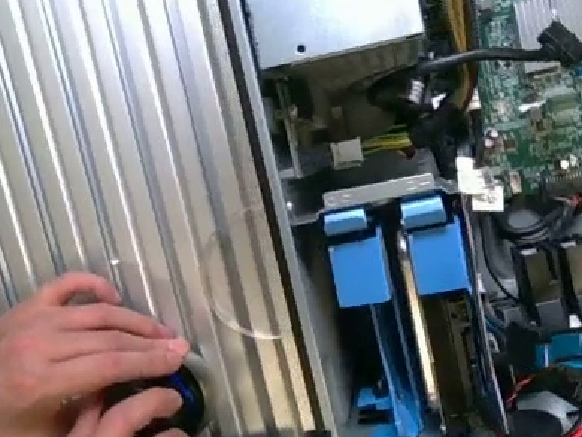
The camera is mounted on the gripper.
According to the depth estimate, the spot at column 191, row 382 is forty-one centimetres from the camera.
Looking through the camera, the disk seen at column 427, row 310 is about twenty-four centimetres away.
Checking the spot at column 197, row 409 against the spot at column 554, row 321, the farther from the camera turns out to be the spot at column 197, row 409.
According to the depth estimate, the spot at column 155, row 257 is forty-three centimetres from the camera.
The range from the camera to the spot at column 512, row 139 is thirty-five centimetres.
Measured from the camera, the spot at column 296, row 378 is forty-two centimetres away.
